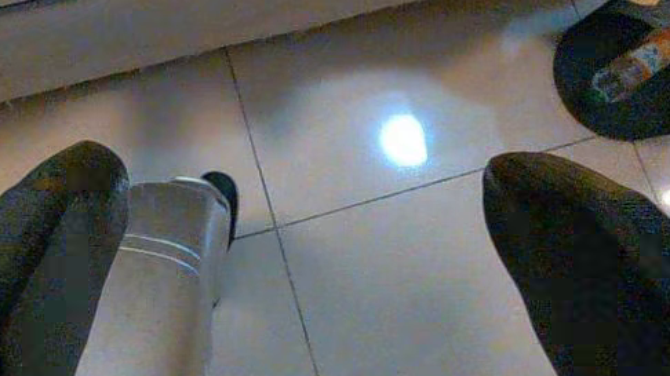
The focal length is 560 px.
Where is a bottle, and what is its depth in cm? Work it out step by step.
Location: (615, 81)
Opposite edges: (627, 52), (647, 80)
Size in pixels = sqrt((647 - 627)^2 + (80 - 52)^2) = 34 px
Physical size: about 4.3 cm
Distance from the camera = focal length * physical size / size in pixels = 560 * 4.3 / 34 = 70.8 cm
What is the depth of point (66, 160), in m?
0.09
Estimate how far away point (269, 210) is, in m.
0.72
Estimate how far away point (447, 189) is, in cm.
74.6
